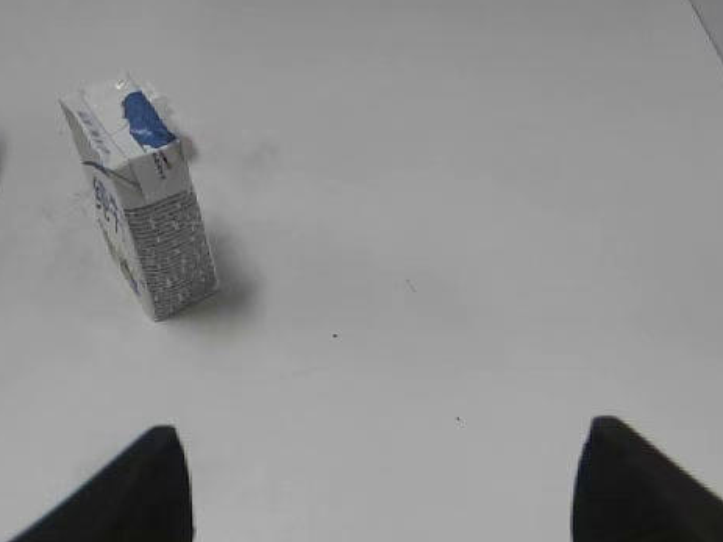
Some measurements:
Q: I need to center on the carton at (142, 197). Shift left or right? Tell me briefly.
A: Confirmed: left.
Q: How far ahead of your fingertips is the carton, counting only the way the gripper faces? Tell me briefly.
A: 23.8cm in the pointing direction.
